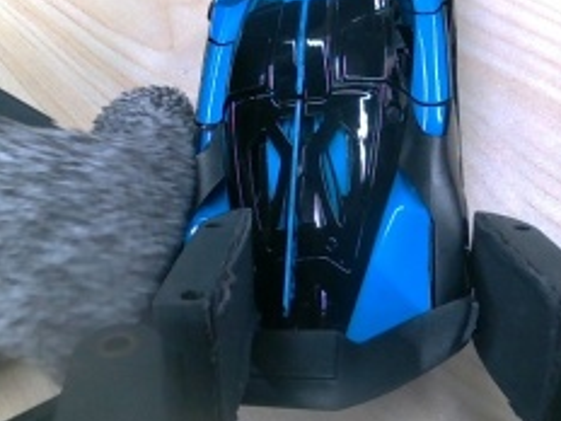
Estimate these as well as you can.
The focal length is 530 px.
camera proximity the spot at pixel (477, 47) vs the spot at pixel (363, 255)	The spot at pixel (363, 255)
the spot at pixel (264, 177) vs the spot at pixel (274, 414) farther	The spot at pixel (274, 414)
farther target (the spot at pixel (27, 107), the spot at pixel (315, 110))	The spot at pixel (27, 107)
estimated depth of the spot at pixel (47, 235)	99 millimetres
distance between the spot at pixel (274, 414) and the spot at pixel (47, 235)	62 millimetres
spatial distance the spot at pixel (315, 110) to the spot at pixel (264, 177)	15 millimetres
